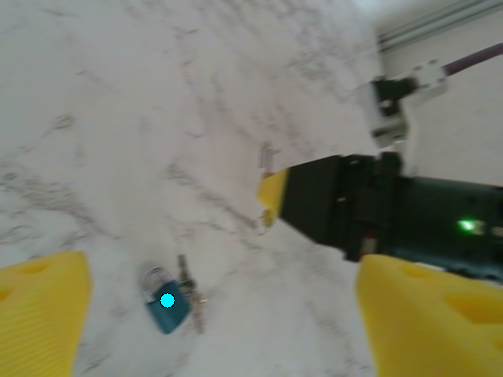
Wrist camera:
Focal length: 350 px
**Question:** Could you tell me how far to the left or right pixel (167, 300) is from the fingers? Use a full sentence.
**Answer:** To line the gripper up with pixel (167, 300), it needs to move 0.037 metres left.

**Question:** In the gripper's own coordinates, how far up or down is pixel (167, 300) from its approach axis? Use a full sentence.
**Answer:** The tool-frame vertical offset from the gripper line to pixel (167, 300) comes out to 0.114 metres down.

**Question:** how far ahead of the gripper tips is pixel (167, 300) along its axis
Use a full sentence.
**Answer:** Pixel (167, 300) lies ahead of the gripper tips, along the gripper axis, by 0.081 metres.

